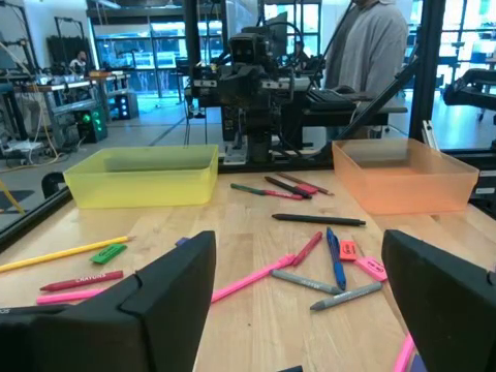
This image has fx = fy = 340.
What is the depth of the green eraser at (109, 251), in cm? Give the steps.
Real span ~ 4.2 cm
Edges: (94, 263), (121, 244)
Span in the image = sqrt((121 - 94)**2 + (263 - 244)**2) = 33 px
Depth = focal length * real span / span in the image = 340 * 4.2 / 33 = 43.3 cm
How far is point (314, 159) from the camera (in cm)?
77.7
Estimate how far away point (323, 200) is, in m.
0.601
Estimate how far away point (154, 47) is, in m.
4.765
